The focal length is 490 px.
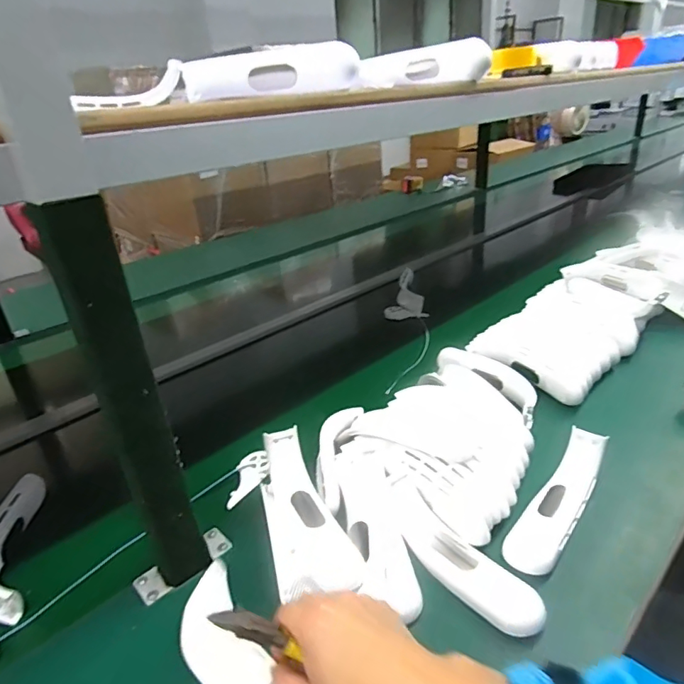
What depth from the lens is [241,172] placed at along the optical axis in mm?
2024

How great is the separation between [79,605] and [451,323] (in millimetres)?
801

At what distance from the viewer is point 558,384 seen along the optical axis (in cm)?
75.2

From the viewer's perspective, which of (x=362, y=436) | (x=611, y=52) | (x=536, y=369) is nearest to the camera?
(x=362, y=436)

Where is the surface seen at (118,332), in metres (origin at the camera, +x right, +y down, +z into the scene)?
(-0.183, -0.008, 0.401)

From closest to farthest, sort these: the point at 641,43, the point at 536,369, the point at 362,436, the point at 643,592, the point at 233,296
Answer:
1. the point at 643,592
2. the point at 362,436
3. the point at 536,369
4. the point at 641,43
5. the point at 233,296

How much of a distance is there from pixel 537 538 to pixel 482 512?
62 millimetres

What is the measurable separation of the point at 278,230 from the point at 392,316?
52.87 inches

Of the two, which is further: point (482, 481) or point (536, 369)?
point (536, 369)

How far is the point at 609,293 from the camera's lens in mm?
968

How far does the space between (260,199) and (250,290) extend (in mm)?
430

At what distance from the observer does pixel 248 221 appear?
7.112 ft

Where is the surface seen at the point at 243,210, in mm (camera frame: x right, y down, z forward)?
(-426, -571, 2122)

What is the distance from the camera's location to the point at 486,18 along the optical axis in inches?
81.06

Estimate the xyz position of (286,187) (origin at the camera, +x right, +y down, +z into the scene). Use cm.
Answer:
(-25.2, -69.8, 221.4)

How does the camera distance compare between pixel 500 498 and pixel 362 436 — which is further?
pixel 362 436

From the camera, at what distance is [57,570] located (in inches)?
22.09

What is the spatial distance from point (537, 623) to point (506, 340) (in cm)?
51.0

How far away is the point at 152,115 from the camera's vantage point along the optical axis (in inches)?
15.88

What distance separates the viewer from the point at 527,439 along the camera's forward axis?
0.637m

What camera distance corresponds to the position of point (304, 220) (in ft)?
7.737

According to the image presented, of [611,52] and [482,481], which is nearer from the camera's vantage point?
[482,481]
